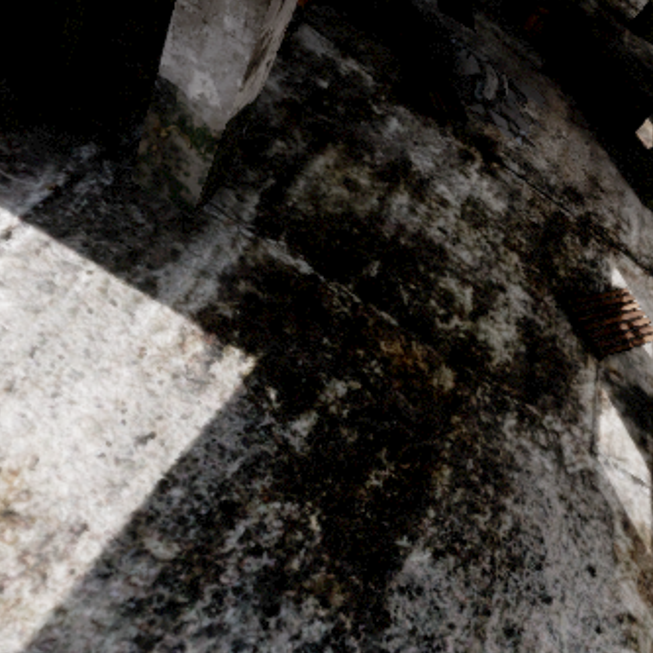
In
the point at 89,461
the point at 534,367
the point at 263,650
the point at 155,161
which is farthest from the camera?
the point at 534,367

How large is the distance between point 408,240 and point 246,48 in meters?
2.76

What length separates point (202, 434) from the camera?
4.41m

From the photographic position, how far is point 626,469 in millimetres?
5869

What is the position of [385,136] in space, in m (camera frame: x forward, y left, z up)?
(7.44, -0.74, 2.22)

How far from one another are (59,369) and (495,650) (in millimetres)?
3503

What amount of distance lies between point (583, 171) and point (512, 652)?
7366 mm

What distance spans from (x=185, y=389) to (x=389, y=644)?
2201mm

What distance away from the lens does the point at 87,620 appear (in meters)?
3.55

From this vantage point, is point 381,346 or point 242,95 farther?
point 381,346

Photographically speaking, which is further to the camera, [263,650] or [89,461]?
[89,461]

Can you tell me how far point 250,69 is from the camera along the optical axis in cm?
448

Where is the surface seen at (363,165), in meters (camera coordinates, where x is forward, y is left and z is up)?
(6.93, -0.45, 1.74)

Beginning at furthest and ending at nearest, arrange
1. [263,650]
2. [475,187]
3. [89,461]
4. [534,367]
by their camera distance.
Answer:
[475,187], [534,367], [89,461], [263,650]

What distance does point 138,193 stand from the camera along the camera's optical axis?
5419 millimetres

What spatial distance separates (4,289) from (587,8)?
14.7m

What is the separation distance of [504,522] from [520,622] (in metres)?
0.77

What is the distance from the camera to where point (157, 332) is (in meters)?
4.74

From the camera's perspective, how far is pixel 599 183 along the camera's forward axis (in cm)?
928

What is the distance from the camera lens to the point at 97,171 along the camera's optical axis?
17.7 ft

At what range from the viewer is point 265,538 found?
4.15 meters

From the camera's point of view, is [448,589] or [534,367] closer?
[448,589]

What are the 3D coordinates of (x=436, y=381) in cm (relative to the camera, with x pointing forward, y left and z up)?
(553, -101, -50)
